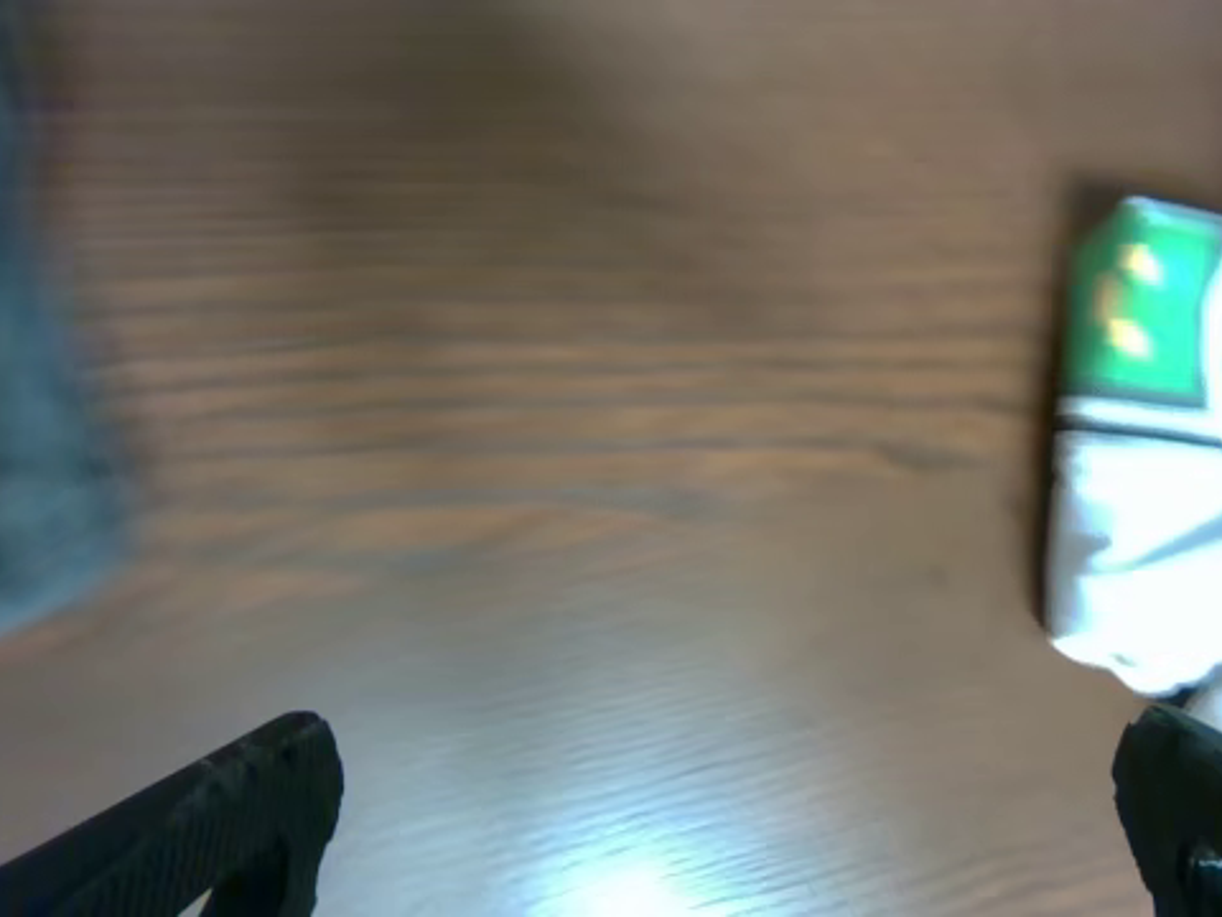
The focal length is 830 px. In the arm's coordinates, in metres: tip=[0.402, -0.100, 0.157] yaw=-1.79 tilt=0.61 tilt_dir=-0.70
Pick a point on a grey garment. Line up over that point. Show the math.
Grey garment: pixel (16, 482)
Where the gripper would land: (562, 605)
Offset right in the picture ≈ -0.135 m
Offset up in the picture ≈ 0.033 m
Picture right, in the arm's axes = (cos(yaw), sin(yaw)) = (cos(-1.79), sin(-1.79)) = (-0.217, -0.976)
Picture up, in the arm's axes = (-sin(yaw), cos(yaw)) = (0.976, -0.217)
Move = offset right · picture right + offset up · picture up = -0.135 · (-0.217, -0.976) + 0.033 · (0.976, -0.217) = (0.062, 0.125) m
New position = tip + move = (0.402, -0.100) + (0.062, 0.125) = (0.464, 0.025) m
Length of the move = √(0.062² + 0.125²) = 0.140 m
Lined up before moving (within 0.02 m)? 0.140 ≥ 0.02, so no
